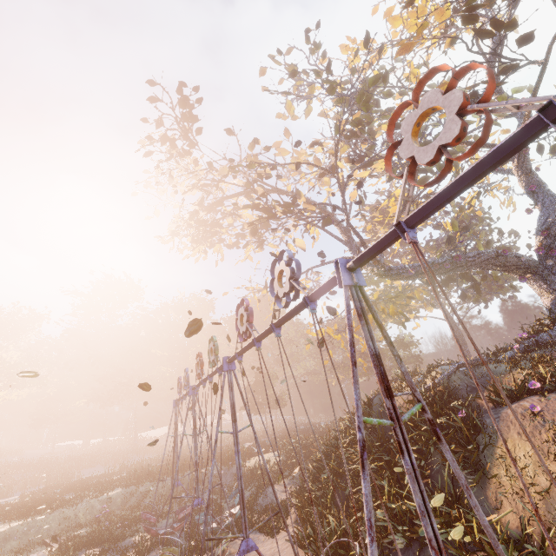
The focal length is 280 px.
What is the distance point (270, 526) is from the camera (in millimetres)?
11453

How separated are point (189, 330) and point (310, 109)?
42.2 ft

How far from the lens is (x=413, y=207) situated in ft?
67.4

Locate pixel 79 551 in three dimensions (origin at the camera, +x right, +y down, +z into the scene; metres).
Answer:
(-9.66, 13.30, 13.53)

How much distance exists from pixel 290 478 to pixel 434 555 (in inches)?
758

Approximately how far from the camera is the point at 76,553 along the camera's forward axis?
42.8 feet

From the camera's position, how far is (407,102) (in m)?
3.17

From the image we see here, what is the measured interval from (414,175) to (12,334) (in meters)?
72.7

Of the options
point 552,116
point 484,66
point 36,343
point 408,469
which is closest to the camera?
point 552,116

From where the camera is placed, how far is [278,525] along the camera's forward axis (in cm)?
1170

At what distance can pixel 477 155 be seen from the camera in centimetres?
2375

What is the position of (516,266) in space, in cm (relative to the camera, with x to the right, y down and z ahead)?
(1231, -61, 1435)

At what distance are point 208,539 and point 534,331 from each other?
1643 centimetres

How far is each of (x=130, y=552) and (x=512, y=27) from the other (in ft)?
89.4

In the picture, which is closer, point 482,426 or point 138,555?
point 482,426

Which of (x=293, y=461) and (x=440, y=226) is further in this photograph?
(x=440, y=226)

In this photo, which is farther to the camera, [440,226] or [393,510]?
[440,226]

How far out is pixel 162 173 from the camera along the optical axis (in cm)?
1841

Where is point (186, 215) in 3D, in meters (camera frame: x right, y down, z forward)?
(-7.16, -4.85, 21.70)

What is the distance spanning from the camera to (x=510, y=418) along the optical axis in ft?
28.9

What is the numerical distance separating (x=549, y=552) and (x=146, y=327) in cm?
7144

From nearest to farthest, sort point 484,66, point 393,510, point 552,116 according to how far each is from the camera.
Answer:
point 552,116 → point 484,66 → point 393,510

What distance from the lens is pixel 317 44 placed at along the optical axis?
16.2 m
